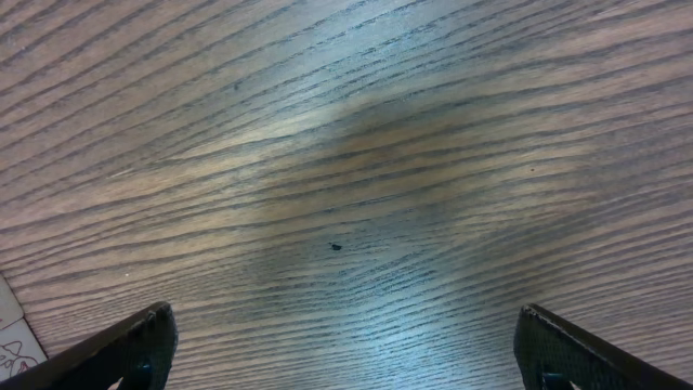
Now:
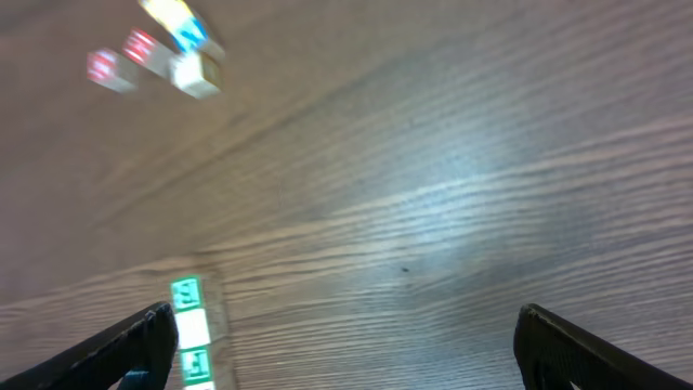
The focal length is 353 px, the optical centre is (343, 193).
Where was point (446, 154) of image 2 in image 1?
[409, 19]
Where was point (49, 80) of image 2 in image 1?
out of view
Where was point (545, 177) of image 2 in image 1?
[598, 64]
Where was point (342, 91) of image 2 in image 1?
out of view
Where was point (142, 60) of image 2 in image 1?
out of view
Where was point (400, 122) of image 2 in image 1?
out of view
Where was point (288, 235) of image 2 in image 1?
[114, 198]
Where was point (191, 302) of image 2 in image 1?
out of view
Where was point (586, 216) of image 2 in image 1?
[659, 138]
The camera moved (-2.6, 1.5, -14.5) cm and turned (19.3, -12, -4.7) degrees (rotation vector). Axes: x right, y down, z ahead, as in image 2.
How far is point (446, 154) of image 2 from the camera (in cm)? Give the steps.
In image 1: (409, 19)
Lens distortion: small
Corrected for the turn = (409, 19) rotated by (-19.3, 12, 4.7) degrees = (489, 153)
Parallax in x = 489 - 446 = 43 px
Pixels from centre = 489 - 343 = 146 px
Depth = (focal length * move right - pixels from centre * move ahead) / parallax = (353 * (-2.6) - 146 * (-14.5)) / 43 = (-917.8 - (-2117)) / 43 = 1199.2 / 43 = 27.9 cm
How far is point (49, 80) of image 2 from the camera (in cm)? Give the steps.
In image 1: out of view, so can't triangulate
Depth by eye ≈ 45.2 cm
